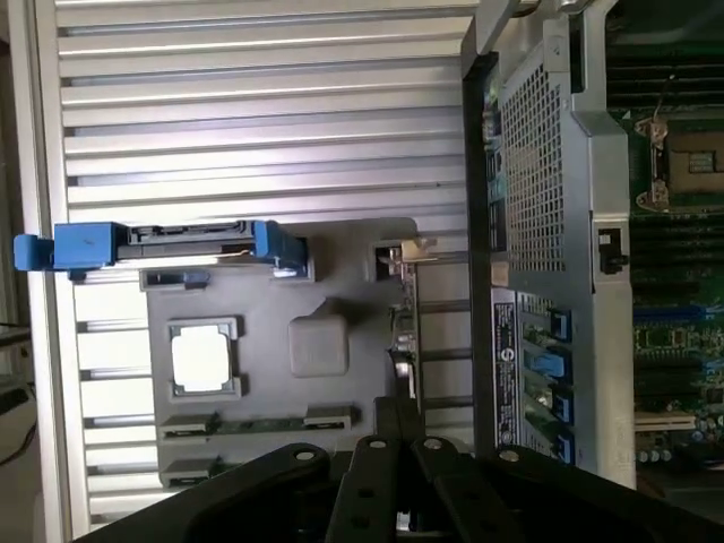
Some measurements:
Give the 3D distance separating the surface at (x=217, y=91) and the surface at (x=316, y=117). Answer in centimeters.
8.3 cm
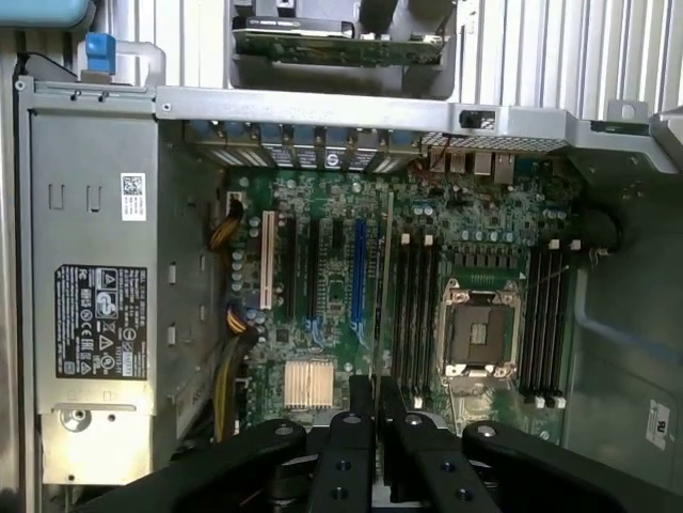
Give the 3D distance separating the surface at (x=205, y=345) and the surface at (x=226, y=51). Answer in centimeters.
26.3 cm
